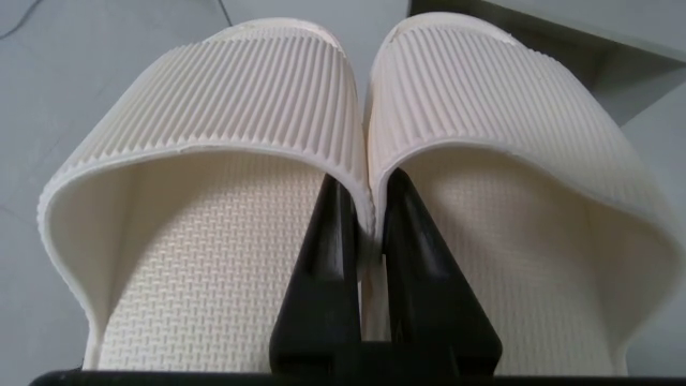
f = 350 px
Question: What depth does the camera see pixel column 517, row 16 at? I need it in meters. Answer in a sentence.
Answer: Measured from the camera, pixel column 517, row 16 is 0.408 metres away.

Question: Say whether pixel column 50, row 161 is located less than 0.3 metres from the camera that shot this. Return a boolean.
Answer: False

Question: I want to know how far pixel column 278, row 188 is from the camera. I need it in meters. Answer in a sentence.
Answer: Measured from the camera, pixel column 278, row 188 is 0.161 metres away.

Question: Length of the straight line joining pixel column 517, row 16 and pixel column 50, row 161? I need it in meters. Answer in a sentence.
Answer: A straight line from pixel column 517, row 16 to pixel column 50, row 161 would be 0.968 metres long.

